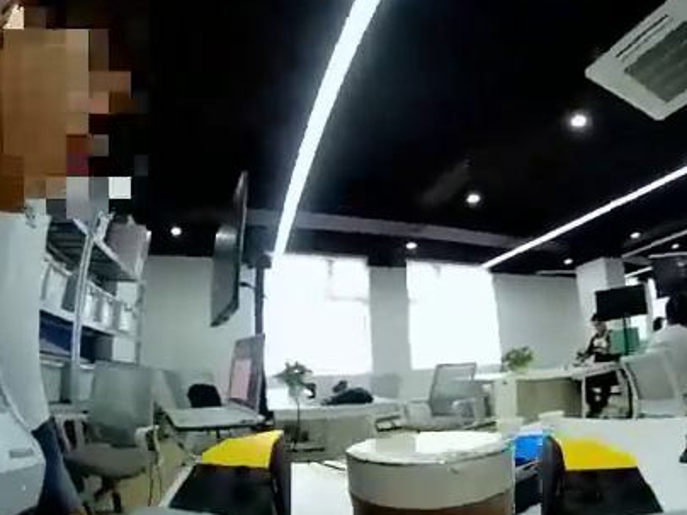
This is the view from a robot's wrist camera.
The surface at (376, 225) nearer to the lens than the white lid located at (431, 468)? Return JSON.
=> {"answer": false}
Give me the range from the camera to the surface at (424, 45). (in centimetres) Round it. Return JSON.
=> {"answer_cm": 209}
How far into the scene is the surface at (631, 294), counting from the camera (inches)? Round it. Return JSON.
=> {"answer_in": 114}
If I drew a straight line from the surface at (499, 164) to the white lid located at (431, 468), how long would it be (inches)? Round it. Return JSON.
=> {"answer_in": 145}
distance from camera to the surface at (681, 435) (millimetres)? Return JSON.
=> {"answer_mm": 468}
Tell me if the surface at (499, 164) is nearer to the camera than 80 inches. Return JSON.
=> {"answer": false}
